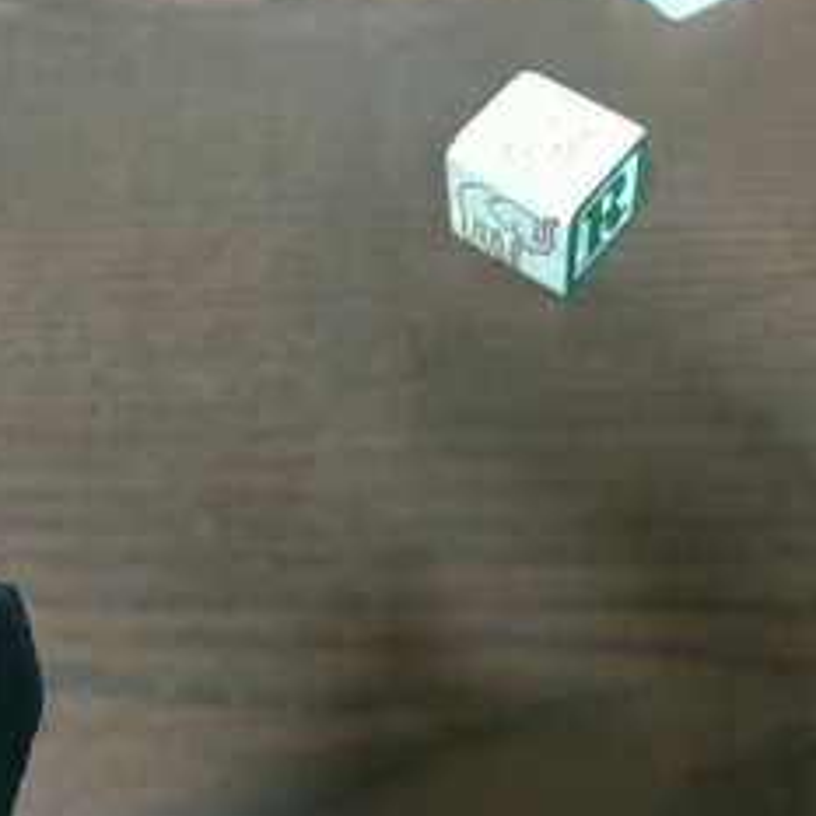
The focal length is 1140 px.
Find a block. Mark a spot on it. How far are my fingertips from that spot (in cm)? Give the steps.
Where the fingertips would meet: at (536, 645), depth ≈ 9.5 cm
Block: at (551, 155), depth ≈ 22.8 cm
Forward = object depth − fingertip depth = 22.8 − 9.5 = 13.3 cm
Right of the fingertips ≈ 0.2 cm
Down from the fingertips ≈ -5.1 cm
Total distance = √(forward² + right² + down²) = √(13.3² + 0.2² + (-5.1)²) = 14.2 cm
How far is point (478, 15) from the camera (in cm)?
29.5
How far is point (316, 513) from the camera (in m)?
0.215
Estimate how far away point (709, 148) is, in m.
0.271
